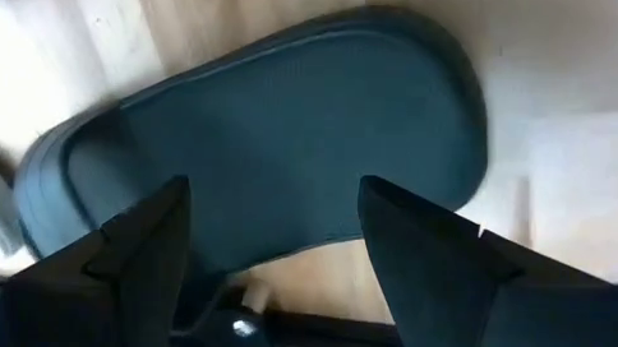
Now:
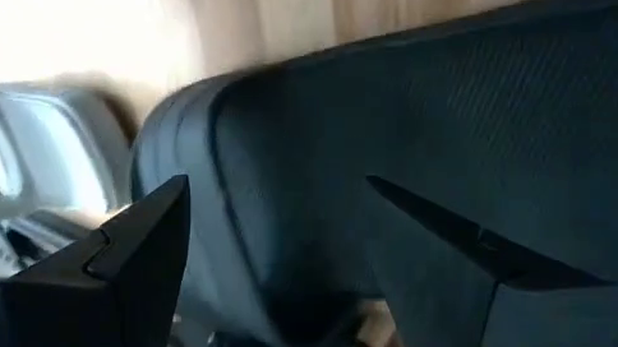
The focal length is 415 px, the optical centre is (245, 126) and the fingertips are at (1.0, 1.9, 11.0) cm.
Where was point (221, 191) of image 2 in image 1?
[84, 221]
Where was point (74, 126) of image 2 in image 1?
out of view
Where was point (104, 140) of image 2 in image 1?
out of view
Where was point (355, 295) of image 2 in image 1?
[224, 272]
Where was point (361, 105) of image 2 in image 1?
[187, 126]
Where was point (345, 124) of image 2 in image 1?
[179, 143]
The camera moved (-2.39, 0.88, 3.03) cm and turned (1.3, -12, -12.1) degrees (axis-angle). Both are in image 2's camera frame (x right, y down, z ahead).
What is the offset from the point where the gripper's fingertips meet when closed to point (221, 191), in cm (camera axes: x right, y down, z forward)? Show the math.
Match in image 1: (84, 221)
Lens distortion: small
Corrected for the turn = (84, 221) rotated by (-1.3, 12, 12.1) degrees = (161, 200)
Shift in x = 161 − 221 = -60 px
Pixels from centre = 161 − 245 = -84 px
Depth = (focal length × move right − pixels from centre × move ahead) ÷ shift = (415 × (-2.39) − (-84) × 3.03) ÷ (-60) = (-991.85 − (-254.52)) ÷ (-60) = -737.33 ÷ (-60) = 12.3 cm
Right of the camera = (x − centre x) × depth ÷ focal length = (221 − 245) × 12.3 ÷ 415 = -0.7 cm
Down from the camera = (y − centre y) × depth ÷ focal length = (191 − 126) × 12.3 ÷ 415 = 1.9 cm
Offset = (right, down, depth) − fingertips = (-0.7, 1.9, 12.3) − (1.0, 1.9, 11.0) = (-1.7, 0.0, 1.3) cm
Between the fingers? maybe
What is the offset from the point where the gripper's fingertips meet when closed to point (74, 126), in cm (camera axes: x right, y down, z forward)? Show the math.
Match in image 1: out of view, so can't triangulate
Depth ≈ 22.1 cm
Right of the camera = (x − centre x) × depth ÷ focal length = (74 − 245) × 22.1 ÷ 415 = -9.1 cm
Down from the camera = (y − centre y) × depth ÷ focal length = (126 − 126) × 22.1 ÷ 415 = 0.0 cm
Offset = (right, down, depth) − fingertips = (-9.1, 0.0, 22.1) − (1.0, 1.9, 11.0) = (-10.1, -1.9, 11.1) cm
Between the fingers? no
